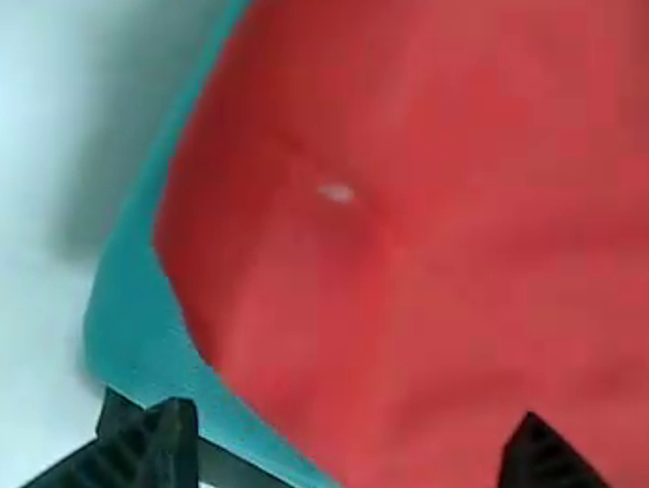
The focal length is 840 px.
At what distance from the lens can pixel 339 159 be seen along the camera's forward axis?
6.36 inches

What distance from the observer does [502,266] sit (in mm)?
194

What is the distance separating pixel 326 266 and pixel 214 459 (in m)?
0.06

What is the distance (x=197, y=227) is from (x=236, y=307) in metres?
0.02

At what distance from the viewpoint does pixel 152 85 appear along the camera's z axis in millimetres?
199

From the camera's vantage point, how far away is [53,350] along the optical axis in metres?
0.21

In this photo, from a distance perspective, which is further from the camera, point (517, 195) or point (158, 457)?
point (517, 195)

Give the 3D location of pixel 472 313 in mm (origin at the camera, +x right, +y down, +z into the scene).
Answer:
(33, 16, 193)

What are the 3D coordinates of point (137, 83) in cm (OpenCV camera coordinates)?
(-4.4, -3.8, 19.9)

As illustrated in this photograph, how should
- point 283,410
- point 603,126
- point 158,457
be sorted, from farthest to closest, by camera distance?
point 603,126
point 283,410
point 158,457

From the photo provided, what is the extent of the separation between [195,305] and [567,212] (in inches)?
3.59

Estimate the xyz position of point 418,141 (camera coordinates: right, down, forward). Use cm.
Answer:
(1.9, -2.1, 17.4)

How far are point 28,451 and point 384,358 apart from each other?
0.10 meters

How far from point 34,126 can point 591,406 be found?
14.7cm

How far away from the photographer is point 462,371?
7.61 inches

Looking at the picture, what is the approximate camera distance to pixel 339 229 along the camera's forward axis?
0.17 m

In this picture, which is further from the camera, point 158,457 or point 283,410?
point 283,410

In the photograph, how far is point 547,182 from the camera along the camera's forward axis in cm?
19.5

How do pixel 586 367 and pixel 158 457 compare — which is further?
pixel 586 367

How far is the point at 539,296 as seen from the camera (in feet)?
0.65

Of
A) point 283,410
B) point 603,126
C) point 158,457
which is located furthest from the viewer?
point 603,126

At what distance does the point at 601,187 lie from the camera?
7.86 inches
